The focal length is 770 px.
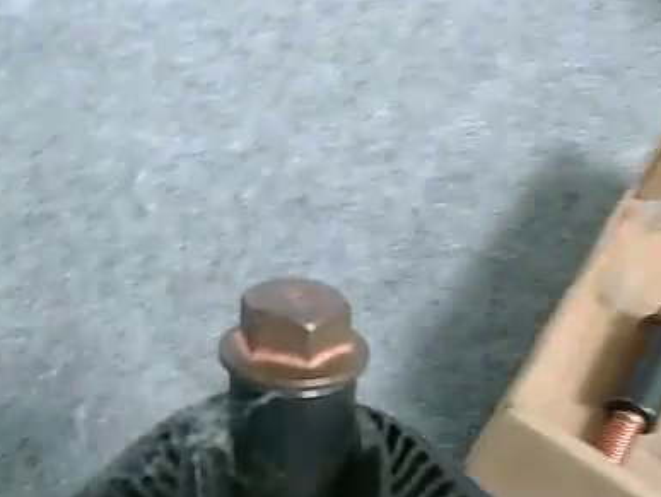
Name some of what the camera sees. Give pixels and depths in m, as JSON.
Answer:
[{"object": "copper bolt", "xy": [291, 339], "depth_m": 0.108}]

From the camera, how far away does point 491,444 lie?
218 mm

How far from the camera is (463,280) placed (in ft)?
0.933

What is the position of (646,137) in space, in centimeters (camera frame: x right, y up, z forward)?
(13.8, 4.8, 33.8)

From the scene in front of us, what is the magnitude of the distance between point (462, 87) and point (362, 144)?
6.0 centimetres

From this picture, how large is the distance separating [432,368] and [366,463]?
0.151 meters

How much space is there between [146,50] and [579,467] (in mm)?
253

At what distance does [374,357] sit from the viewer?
262 mm

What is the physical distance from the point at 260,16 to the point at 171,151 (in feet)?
0.309

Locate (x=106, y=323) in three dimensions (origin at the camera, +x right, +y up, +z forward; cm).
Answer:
(-7.6, -2.6, 26.2)

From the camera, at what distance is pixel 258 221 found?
0.294m

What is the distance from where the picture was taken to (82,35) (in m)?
0.348

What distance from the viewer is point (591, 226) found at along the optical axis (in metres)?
0.305

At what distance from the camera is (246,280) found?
0.277 meters

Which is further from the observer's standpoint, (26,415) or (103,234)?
(103,234)

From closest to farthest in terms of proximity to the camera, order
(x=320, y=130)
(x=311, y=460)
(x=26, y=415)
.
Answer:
(x=311, y=460) → (x=26, y=415) → (x=320, y=130)

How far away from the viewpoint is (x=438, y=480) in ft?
0.346

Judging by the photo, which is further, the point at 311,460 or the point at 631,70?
the point at 631,70
